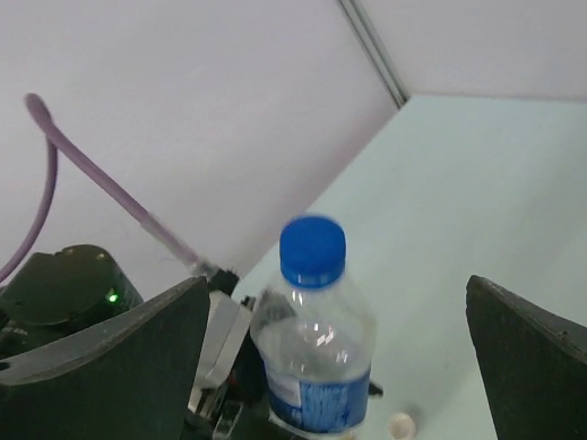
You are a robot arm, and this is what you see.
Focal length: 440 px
Operator: Estimate how much forward motion is left before the fingertips draw even with the white cap near (400, 425).
Robot: Roughly 6.7 centimetres.
Operator: Along the approach direction, how far must the gripper still advance to reach the blue cap near (313, 248)?
Robot: Roughly 4.1 centimetres.
Operator: How far left or right of the fingertips is the white cap near (400, 425)?
Robot: Right by 7.0 centimetres.
Operator: The gripper needs to line up with the blue cap near (313, 248); what side-to-side move does that take?
Robot: Left by 1.0 centimetres.
